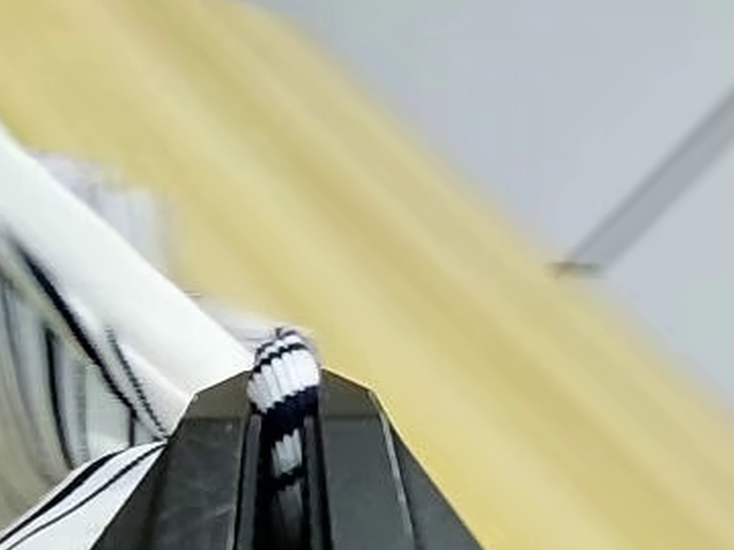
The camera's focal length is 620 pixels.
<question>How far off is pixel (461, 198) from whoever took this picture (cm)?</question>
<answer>Approximately 81.8 cm.</answer>
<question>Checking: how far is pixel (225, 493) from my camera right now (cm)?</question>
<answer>It's about 6.3 cm away.</answer>
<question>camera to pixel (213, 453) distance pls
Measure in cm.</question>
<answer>Close to 6.8 cm.</answer>
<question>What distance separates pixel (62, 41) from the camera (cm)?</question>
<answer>About 51.0 cm from the camera.</answer>
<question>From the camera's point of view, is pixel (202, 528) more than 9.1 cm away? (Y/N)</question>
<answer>N</answer>
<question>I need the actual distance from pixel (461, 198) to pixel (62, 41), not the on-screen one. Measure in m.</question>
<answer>That's roughly 0.489 m.</answer>
